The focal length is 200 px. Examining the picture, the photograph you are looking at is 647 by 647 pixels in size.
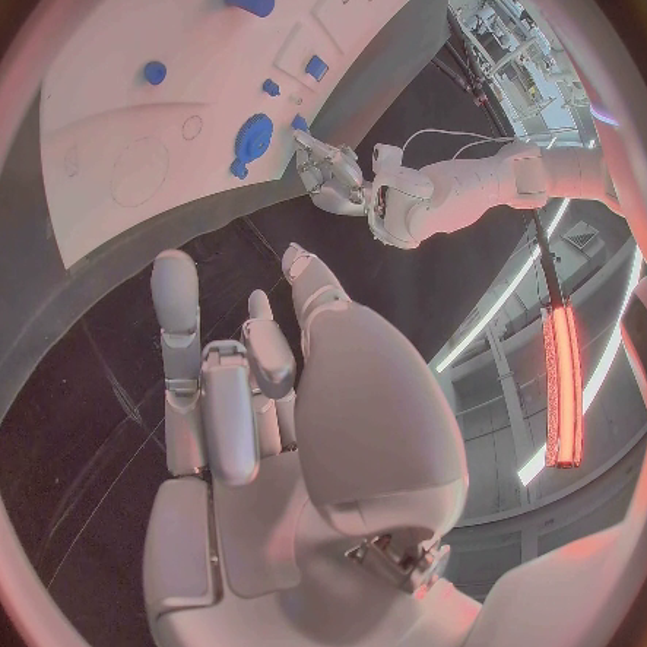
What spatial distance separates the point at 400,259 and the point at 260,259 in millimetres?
739

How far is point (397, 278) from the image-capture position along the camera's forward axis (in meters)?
1.047

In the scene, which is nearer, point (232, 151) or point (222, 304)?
point (232, 151)

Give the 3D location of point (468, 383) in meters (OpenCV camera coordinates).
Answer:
(2.082, 0.664, 2.334)

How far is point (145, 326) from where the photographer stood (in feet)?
1.656

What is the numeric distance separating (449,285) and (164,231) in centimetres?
129.3

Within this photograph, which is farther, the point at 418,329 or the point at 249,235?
the point at 418,329

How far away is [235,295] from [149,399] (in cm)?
47.1

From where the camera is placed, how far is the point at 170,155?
0.433 ft

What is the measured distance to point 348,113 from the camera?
1.222ft

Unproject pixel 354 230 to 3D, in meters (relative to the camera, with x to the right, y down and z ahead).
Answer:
(0.163, -0.393, 0.985)

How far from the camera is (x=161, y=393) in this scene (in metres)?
0.499

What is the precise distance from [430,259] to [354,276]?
0.454m

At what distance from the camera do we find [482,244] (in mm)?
974

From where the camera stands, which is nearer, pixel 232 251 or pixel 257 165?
pixel 257 165

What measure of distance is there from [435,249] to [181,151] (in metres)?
1.178

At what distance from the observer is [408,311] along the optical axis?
109.4 centimetres

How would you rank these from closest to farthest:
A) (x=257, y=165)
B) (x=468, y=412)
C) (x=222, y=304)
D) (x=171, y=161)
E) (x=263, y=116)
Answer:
(x=171, y=161) < (x=263, y=116) < (x=257, y=165) < (x=222, y=304) < (x=468, y=412)

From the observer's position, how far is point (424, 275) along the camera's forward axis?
103.8 centimetres

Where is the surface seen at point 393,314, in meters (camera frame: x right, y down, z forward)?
(0.406, -0.042, 1.098)

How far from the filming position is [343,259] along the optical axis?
1.030m

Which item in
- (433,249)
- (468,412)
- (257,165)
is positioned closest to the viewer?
(257,165)

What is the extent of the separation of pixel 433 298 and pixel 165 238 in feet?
4.024
